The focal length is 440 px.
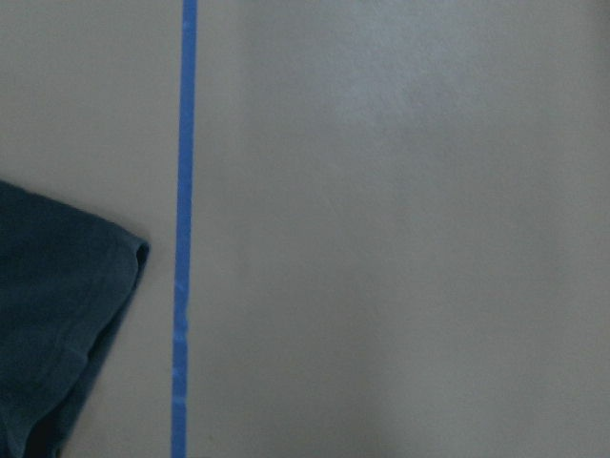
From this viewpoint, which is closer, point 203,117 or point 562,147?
point 562,147

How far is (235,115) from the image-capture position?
0.286m

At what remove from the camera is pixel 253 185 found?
0.922 feet

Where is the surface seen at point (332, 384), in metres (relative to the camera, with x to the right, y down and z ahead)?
(0.016, 0.094, 0.265)

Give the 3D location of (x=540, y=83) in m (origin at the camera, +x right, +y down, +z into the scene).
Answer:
(0.141, -0.086, 0.264)

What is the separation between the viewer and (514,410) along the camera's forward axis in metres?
0.252

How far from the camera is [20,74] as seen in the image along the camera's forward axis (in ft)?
1.010

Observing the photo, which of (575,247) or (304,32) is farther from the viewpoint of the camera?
(304,32)

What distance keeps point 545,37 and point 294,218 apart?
0.614 ft

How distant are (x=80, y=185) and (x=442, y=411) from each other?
27.1 centimetres

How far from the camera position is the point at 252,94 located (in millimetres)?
285

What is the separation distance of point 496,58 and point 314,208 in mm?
143

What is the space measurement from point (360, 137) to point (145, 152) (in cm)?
14.2

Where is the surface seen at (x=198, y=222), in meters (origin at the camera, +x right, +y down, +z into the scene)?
(-0.069, -0.003, 0.283)

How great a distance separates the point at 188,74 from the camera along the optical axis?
292mm

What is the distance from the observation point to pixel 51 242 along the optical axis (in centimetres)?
29.1

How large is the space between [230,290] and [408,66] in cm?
17.9

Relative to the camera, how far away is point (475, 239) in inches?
10.30

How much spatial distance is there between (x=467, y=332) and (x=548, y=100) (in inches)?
5.75

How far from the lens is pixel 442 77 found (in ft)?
0.889
